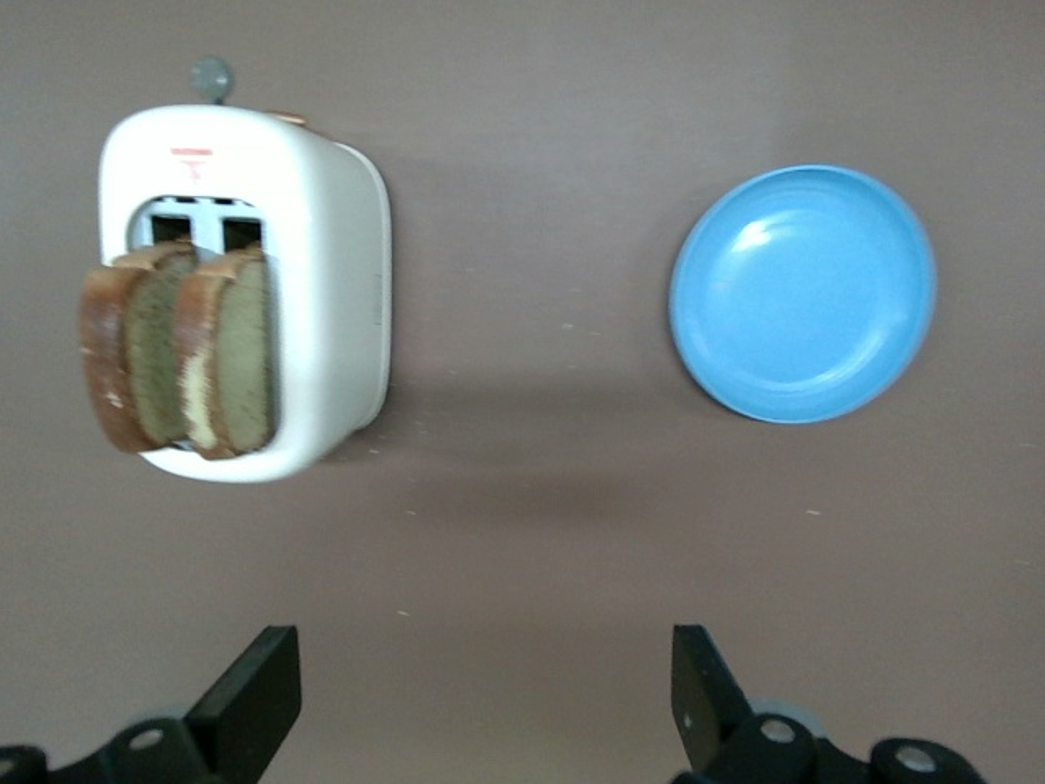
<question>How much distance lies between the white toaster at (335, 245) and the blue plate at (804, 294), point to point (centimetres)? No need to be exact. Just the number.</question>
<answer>36</answer>
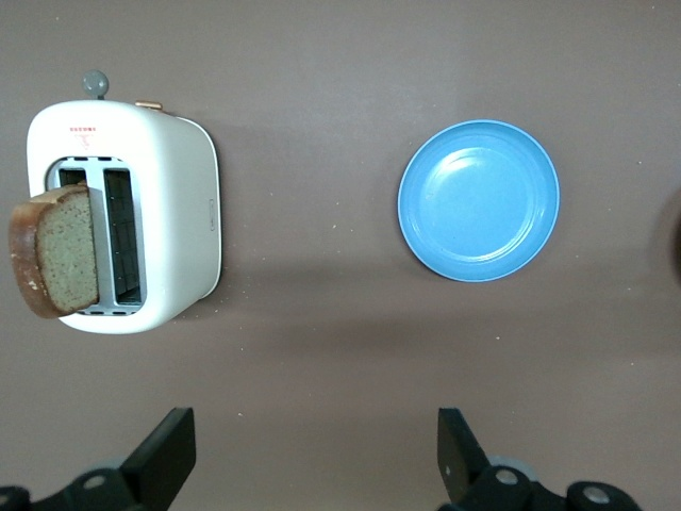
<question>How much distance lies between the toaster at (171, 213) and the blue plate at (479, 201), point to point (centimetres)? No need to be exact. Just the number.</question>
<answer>36</answer>
